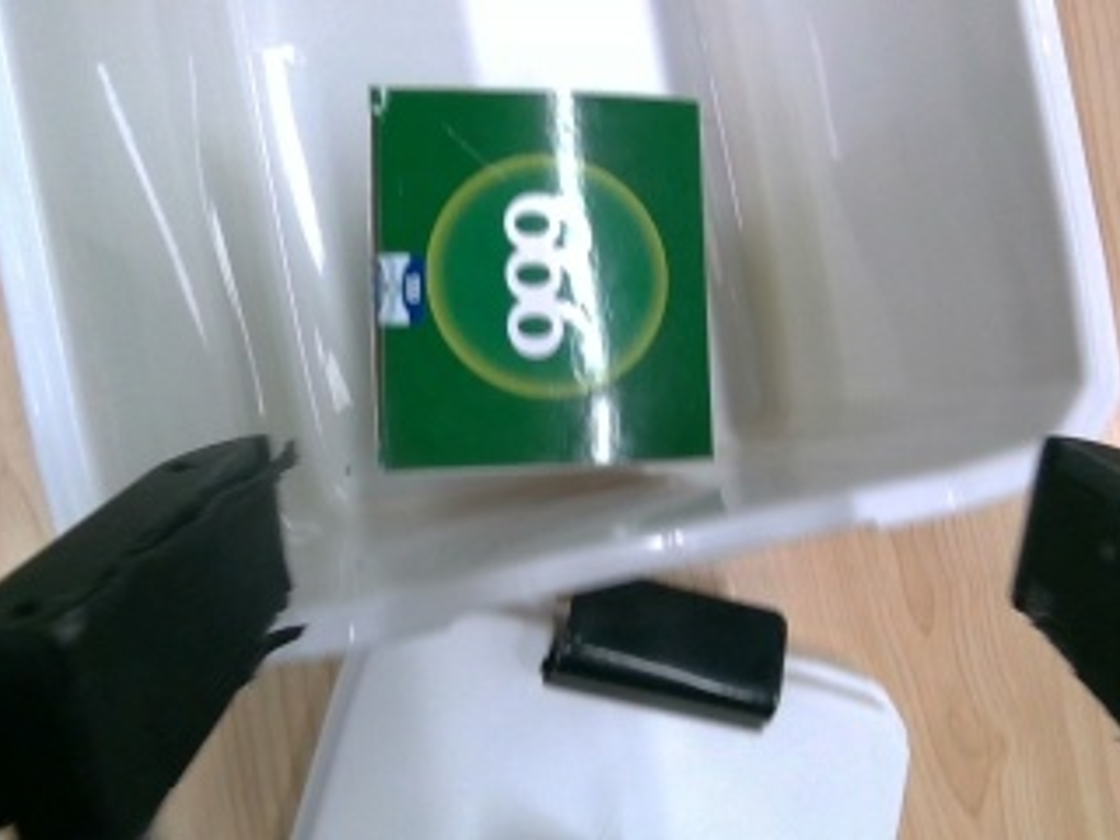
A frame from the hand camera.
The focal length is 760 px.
depth check: the black handle @ (663, 649) vs the green box @ (540, 278), which is farther
the black handle
Width of the black handle @ (663, 649) greater than 1.8 cm?
yes
Length of the black handle @ (663, 649) (centimetres)?
6.8 cm
